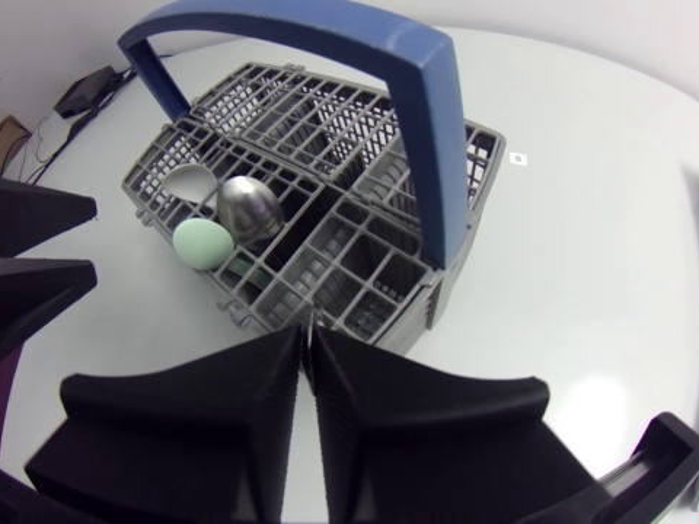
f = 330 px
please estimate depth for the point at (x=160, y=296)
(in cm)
29.6 cm.
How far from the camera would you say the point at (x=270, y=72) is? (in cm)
21.8 cm.
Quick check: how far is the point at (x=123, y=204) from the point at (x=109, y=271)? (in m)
0.105 m.
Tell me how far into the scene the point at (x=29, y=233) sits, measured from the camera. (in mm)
122 mm.
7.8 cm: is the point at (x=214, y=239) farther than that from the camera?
Yes.
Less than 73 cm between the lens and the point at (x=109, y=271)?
Yes.
